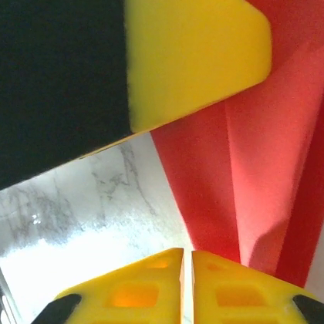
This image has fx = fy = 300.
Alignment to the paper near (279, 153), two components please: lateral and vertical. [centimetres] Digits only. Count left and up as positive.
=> -2.6, 3.4
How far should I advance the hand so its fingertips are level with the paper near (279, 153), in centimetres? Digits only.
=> 0.9
